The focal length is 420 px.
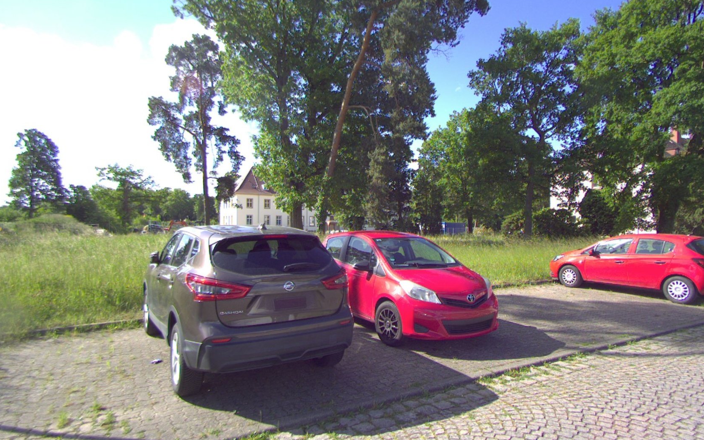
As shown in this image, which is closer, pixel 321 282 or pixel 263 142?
pixel 321 282

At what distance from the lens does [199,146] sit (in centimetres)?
4407

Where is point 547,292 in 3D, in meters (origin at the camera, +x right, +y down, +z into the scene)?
(4.58, 1.64, 9.77)

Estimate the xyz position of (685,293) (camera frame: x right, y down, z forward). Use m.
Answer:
(7.30, 1.54, 9.11)

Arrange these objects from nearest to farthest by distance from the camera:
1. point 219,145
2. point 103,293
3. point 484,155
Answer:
1. point 103,293
2. point 484,155
3. point 219,145

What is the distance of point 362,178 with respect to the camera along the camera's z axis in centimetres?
3055

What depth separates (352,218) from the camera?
5770 centimetres

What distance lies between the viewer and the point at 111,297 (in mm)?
7193

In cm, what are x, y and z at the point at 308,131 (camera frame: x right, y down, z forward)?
(-355, -690, 3387)

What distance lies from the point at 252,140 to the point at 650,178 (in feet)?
105

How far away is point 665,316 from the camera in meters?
7.34

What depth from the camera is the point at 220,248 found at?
4.04m

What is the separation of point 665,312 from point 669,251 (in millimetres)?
2316

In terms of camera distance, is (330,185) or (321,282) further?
(330,185)

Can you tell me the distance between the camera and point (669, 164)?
108ft

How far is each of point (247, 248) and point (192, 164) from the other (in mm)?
45599

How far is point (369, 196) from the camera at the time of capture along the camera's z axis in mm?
26753

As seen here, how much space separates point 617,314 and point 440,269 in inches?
157

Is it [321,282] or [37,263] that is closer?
[321,282]

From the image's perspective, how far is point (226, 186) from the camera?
45.2 metres

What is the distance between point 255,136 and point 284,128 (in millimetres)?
4134

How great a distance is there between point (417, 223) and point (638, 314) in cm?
5015

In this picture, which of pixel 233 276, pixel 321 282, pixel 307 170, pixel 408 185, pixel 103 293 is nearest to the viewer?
pixel 233 276
